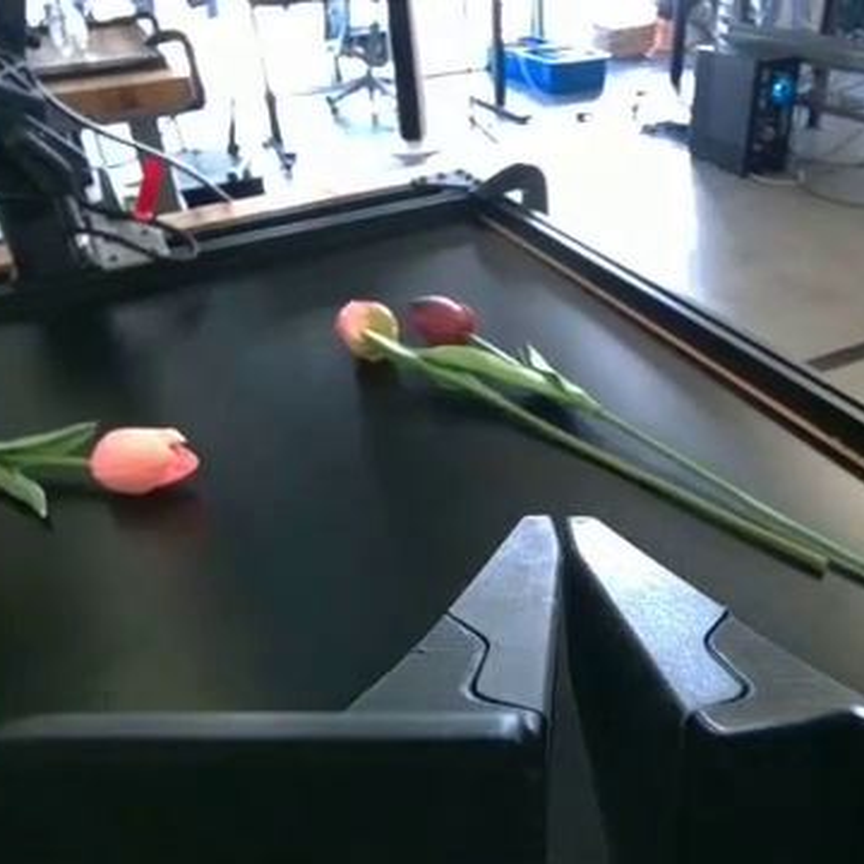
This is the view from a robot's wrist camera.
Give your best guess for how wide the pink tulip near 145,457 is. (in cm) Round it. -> 3 cm
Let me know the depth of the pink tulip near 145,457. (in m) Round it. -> 0.38 m
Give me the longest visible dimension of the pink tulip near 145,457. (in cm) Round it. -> 5 cm
